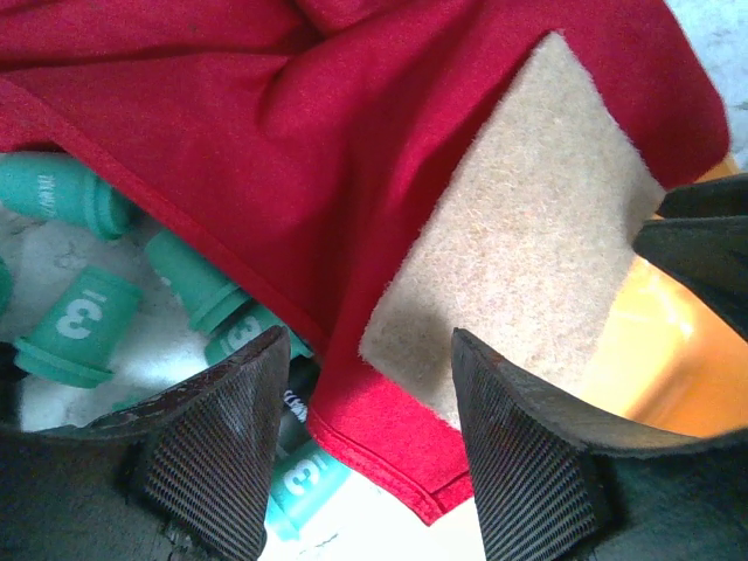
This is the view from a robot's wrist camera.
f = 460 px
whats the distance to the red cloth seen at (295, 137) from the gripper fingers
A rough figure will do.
The Euclidean distance from the gripper fingertips to the red cloth is 0.09 meters.
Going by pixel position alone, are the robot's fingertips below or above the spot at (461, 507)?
The robot's fingertips appear above the spot at (461, 507) in the photo.
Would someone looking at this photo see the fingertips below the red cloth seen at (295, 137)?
Yes.
